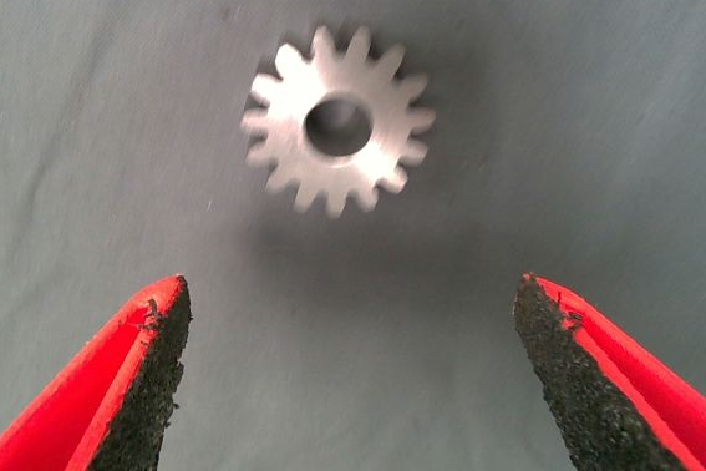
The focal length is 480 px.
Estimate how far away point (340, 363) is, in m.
0.167
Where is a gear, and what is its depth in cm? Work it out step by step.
Position in the image: (353, 79)
Edge pixels: (295, 207), (369, 58)
Span in the image = sqrt((369 - 295)**2 + (207 - 58)**2) = 166 px
Real span ~ 3.7 cm
Depth = focal length * real span / span in the image = 480 * 3.7 / 166 = 10.7 cm
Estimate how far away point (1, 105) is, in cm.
12.6
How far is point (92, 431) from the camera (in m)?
0.061
